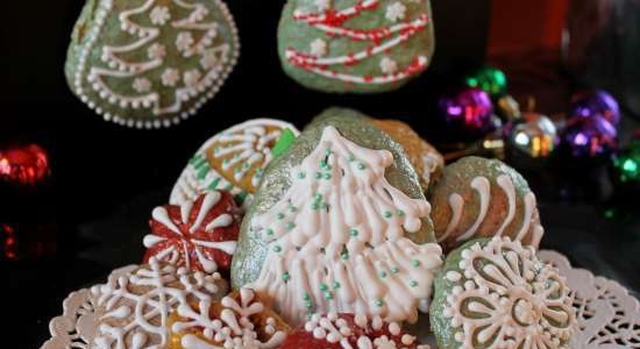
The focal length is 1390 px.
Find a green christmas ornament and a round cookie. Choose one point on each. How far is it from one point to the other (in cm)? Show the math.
Green christmas ornament: pixel (489, 80), depth ≈ 77.0 cm
Round cookie: pixel (232, 161), depth ≈ 62.3 cm
Offset across the image ≈ 14.0 cm
Depth offset = 77.0 - 62.3 = 14.7 cm
Total distance = √(offset across the image² + depth offset²) = √(14.0² + 14.7²) = 20.3 cm
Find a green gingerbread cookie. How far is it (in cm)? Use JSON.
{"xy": [339, 227], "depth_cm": 54.5}
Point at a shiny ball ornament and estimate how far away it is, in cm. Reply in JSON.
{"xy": [468, 112], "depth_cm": 75.1}
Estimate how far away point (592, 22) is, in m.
0.839
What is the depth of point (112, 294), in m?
0.569
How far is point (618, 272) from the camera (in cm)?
67.5
